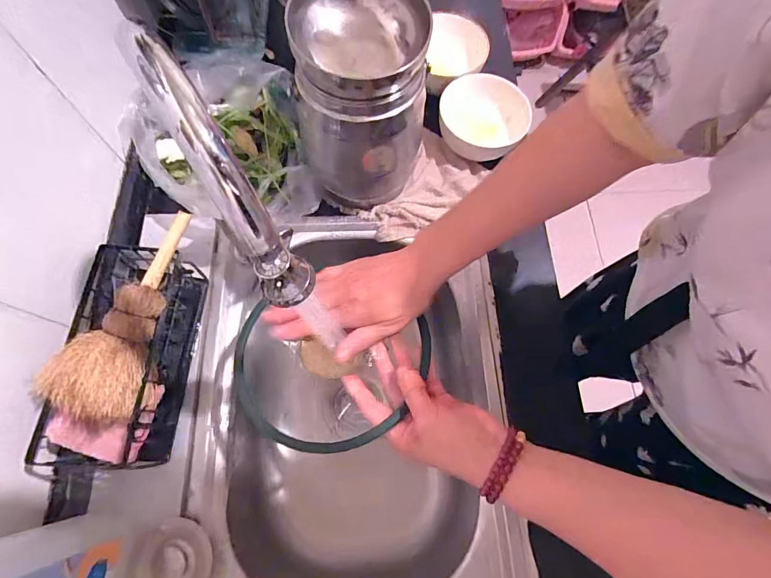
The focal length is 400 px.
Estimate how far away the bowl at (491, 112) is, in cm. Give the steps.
Edge pixels: (439, 117), (532, 117)
True size ≈ 15.0 cm
Size in the image = 532 - 439 = 93 px
Distance from the camera = focal length * true size / size in the image = 400 * 15.0 / 93 = 64.5 cm
